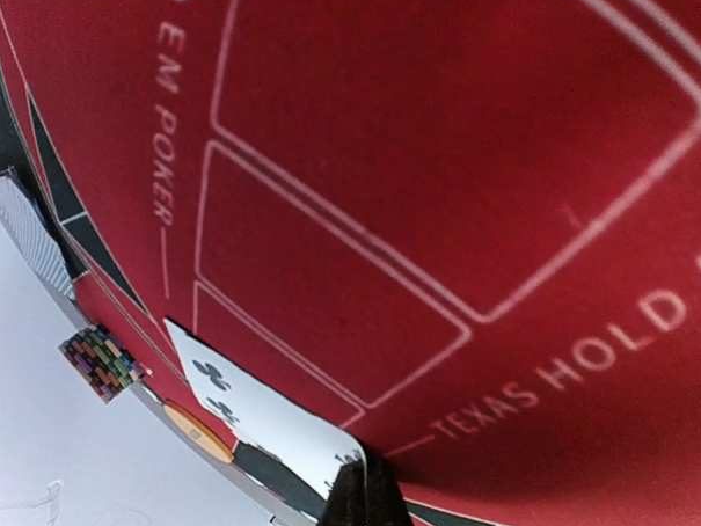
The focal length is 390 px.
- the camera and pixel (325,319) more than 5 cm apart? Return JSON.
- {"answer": true}
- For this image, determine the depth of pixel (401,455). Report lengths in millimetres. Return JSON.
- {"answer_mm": 80}
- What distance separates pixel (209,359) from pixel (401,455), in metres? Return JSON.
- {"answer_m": 0.059}
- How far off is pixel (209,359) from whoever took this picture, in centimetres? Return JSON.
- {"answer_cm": 10.4}
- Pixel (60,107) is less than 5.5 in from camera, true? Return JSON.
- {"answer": true}
